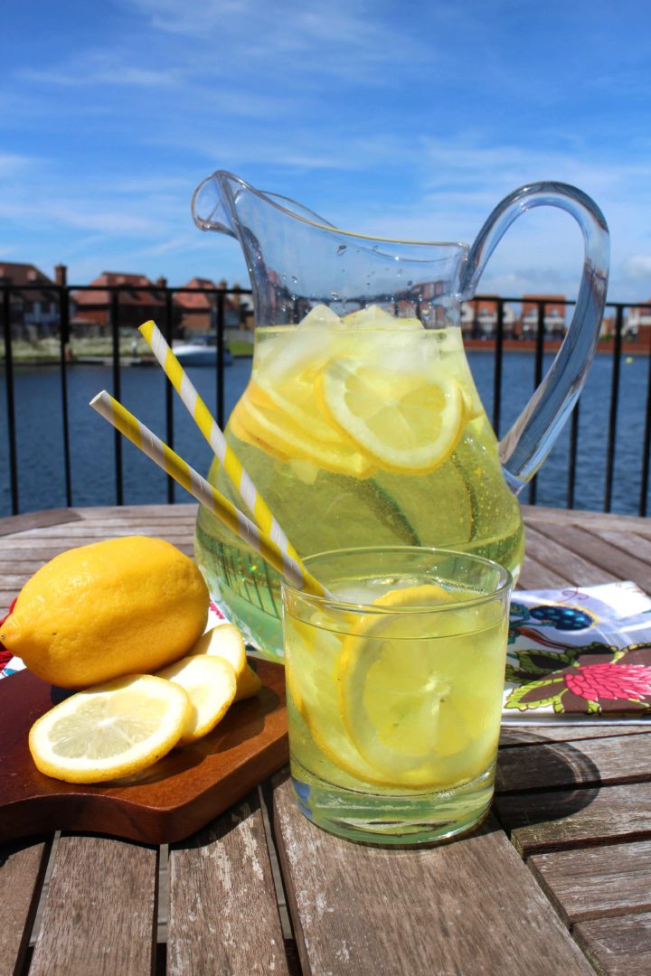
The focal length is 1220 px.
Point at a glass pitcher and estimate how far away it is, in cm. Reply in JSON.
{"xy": [376, 389], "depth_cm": 57.5}
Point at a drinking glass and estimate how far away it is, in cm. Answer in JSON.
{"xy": [396, 690], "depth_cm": 44.0}
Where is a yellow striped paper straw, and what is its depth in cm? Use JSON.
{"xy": [215, 436], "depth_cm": 47.9}
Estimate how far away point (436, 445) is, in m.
0.575
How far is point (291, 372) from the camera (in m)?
0.594
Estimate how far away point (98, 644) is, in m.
0.508
